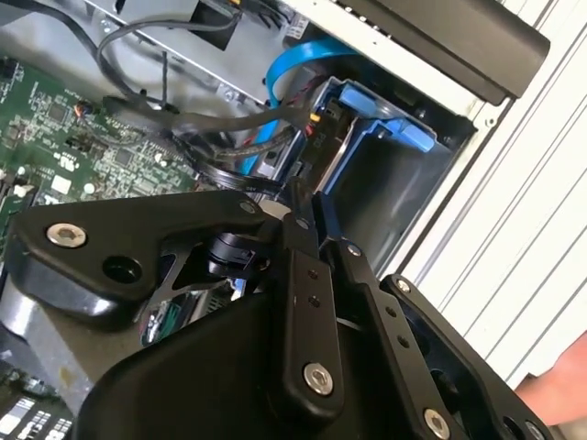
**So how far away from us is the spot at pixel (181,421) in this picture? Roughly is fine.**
Its depth is about 2 in.

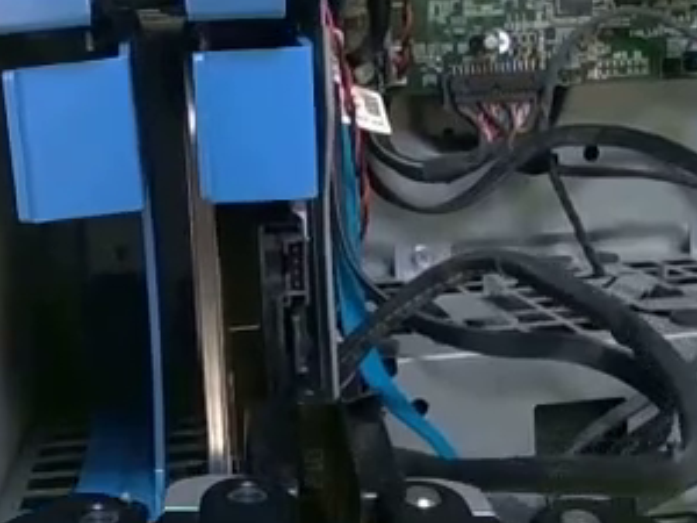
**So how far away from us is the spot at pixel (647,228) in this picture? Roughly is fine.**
Its depth is about 14 in.

